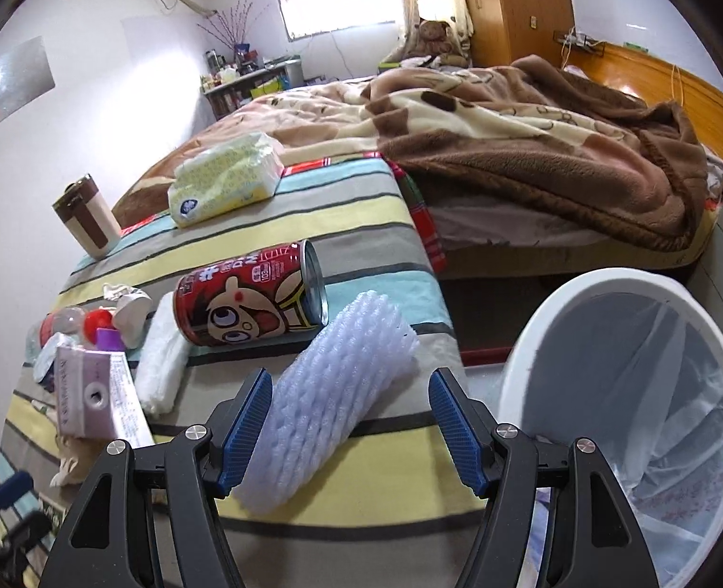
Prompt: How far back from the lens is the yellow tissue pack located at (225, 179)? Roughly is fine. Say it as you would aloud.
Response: twenty-eight centimetres

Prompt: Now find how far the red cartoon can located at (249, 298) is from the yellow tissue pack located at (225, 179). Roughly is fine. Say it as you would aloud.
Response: twenty-one centimetres

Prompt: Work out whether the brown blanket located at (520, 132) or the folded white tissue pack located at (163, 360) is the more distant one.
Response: the brown blanket

